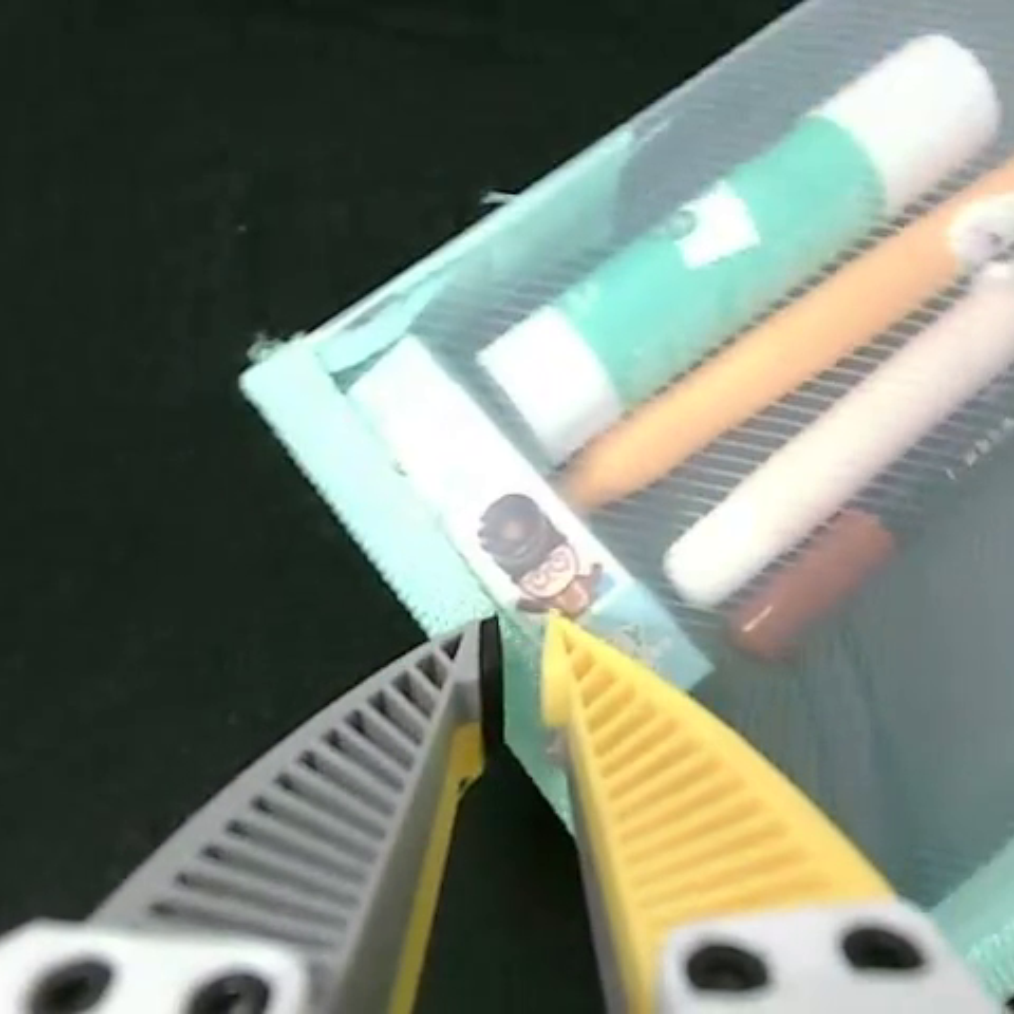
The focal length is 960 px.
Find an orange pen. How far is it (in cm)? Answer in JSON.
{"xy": [905, 263], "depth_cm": 14.6}
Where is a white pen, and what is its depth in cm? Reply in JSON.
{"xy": [884, 455], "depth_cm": 14.3}
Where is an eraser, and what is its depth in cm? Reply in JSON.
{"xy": [461, 455], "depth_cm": 13.6}
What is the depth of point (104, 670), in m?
0.143
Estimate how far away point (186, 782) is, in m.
0.142
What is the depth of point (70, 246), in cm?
14.8
